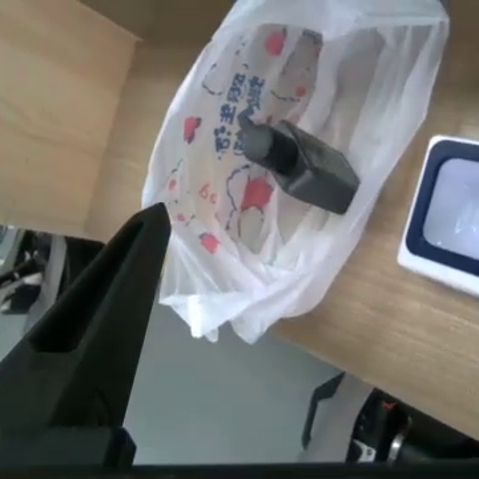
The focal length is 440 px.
Reading the photo left to right like a line of English text, do you come to the white plastic shopping bag at (322, 64) after or before the photo's centre?
=> after
In a selfie-style mirrored version of this photo, is the white plastic shopping bag at (322, 64) on the right side?
=> no
